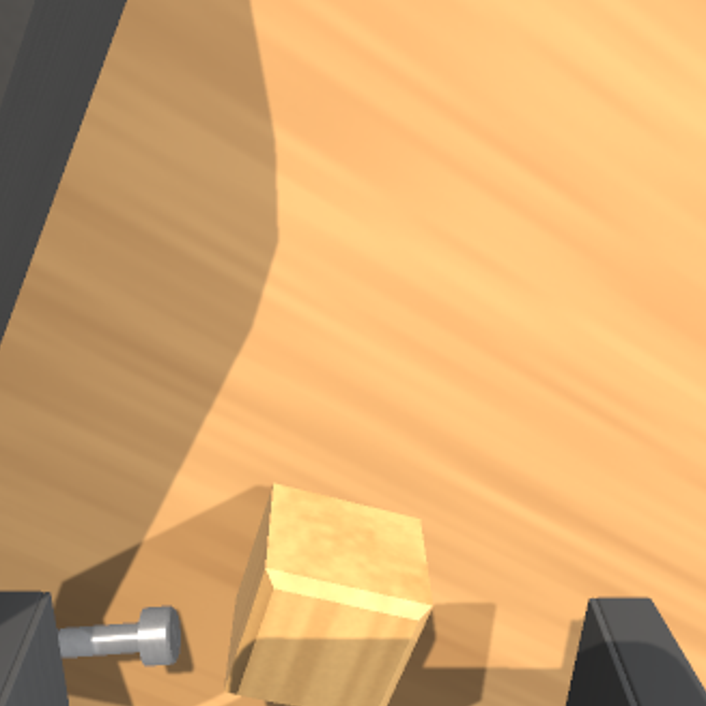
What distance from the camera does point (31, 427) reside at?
10.8cm

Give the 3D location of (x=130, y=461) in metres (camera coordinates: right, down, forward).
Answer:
(-0.027, 0.013, 0.110)

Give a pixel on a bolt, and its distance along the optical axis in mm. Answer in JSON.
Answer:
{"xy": [119, 638], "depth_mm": 116}

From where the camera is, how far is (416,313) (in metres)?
0.10

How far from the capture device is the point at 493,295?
4.02 inches

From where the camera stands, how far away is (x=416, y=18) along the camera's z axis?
0.295ft

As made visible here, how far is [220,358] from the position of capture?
10.5 cm

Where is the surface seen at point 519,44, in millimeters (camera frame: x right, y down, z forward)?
(16, -30, 91)

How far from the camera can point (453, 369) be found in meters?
0.11

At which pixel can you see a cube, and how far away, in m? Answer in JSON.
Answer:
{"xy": [328, 605], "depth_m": 0.096}

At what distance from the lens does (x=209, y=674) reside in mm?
126

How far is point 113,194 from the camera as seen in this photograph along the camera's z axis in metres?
0.10
